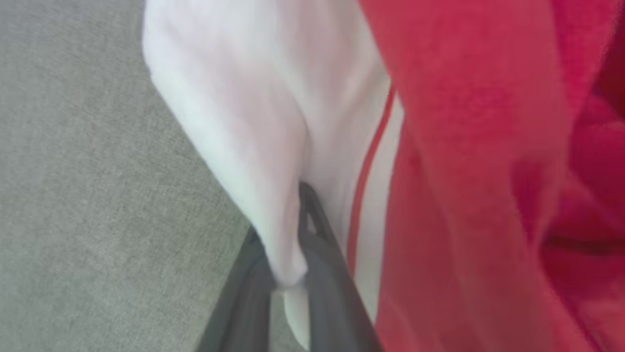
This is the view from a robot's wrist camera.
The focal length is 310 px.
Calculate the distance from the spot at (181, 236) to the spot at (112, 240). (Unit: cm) 3.8
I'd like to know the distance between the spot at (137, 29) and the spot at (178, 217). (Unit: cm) 8.4
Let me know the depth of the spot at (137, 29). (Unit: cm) 13.0
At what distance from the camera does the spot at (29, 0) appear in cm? 14.5
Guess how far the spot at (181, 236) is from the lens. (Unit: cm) 13.7
